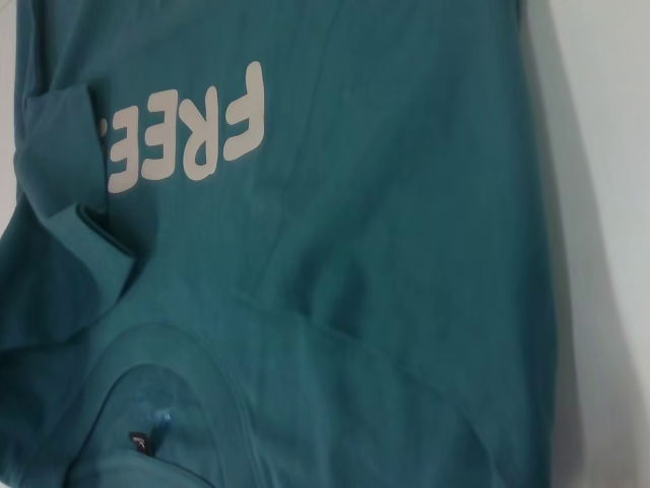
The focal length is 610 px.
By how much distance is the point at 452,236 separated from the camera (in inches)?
9.07

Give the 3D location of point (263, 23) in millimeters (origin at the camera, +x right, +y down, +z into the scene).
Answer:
(-34, -113, 316)

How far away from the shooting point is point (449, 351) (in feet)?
0.742

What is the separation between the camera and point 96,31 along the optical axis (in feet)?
1.406

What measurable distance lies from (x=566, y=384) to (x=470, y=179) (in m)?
0.078

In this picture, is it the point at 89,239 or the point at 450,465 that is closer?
the point at 450,465

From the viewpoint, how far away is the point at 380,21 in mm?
265

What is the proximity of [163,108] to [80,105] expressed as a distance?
0.087 meters

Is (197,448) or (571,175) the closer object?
(571,175)

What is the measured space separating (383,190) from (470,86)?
5.2cm

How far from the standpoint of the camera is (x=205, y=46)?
0.345 meters

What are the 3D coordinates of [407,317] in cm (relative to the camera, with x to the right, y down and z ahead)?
(3.0, 2.8, 24.0)

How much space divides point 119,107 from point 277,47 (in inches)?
5.62

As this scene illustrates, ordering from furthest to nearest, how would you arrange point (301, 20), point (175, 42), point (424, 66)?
point (175, 42) > point (301, 20) > point (424, 66)

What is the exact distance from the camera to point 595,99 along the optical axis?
208 millimetres

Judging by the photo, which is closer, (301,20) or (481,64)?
(481,64)

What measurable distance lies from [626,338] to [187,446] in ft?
0.734

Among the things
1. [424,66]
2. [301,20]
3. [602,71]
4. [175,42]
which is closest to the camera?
[602,71]

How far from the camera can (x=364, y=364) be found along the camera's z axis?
9.84 inches

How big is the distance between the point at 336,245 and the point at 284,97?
0.272 ft

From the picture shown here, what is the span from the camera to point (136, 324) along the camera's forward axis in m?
0.361

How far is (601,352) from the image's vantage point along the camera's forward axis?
0.649 feet

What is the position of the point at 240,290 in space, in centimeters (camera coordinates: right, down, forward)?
(-4.4, 2.2, 30.1)
